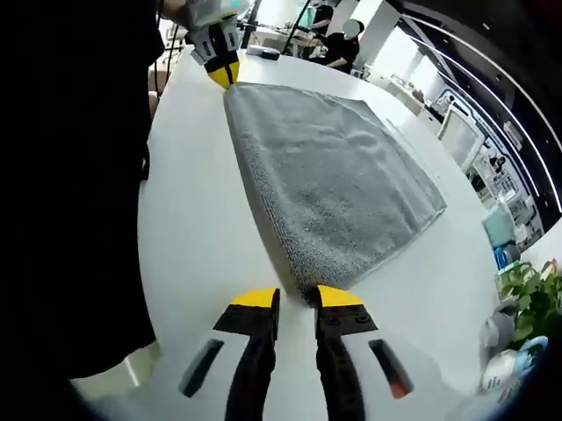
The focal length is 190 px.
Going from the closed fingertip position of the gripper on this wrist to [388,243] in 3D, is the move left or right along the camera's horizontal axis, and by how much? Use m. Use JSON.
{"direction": "right", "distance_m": 0.094}

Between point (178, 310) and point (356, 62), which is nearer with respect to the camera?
point (178, 310)

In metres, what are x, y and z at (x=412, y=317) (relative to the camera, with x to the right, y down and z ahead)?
(0.130, 0.120, 0.140)

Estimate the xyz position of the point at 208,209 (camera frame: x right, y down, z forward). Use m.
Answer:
(-0.068, 0.004, 0.143)

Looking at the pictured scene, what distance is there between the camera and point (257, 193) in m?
0.165

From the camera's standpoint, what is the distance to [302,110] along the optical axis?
277 mm

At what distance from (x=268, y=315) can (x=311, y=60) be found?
239.0 centimetres

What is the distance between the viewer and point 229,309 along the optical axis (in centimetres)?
7.9

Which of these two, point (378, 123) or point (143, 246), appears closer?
point (143, 246)

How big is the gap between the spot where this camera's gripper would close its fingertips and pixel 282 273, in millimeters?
19

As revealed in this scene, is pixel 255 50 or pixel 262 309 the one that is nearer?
pixel 262 309

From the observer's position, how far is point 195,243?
12.4 cm

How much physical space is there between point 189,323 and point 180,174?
0.419ft

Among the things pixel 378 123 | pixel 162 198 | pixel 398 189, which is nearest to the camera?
pixel 162 198

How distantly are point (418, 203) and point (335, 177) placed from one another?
160mm

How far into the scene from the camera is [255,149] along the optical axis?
0.192 m

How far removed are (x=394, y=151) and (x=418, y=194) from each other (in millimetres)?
107

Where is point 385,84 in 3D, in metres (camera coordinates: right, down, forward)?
(1.616, -2.060, 2.397)

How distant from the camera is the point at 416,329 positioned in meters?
0.132

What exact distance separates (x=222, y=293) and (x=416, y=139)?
2.179 ft

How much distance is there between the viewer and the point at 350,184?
0.208 metres

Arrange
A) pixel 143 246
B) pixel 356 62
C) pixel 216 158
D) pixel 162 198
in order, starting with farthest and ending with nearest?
1. pixel 356 62
2. pixel 216 158
3. pixel 162 198
4. pixel 143 246

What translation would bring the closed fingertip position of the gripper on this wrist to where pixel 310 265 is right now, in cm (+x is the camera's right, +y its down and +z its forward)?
(0.4, -0.8, 1.1)

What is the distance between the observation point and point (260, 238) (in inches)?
5.69

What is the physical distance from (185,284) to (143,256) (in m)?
0.041

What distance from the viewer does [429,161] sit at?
0.414 m

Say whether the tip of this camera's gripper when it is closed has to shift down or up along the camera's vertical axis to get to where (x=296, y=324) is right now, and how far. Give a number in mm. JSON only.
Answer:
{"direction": "down", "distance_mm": 30}
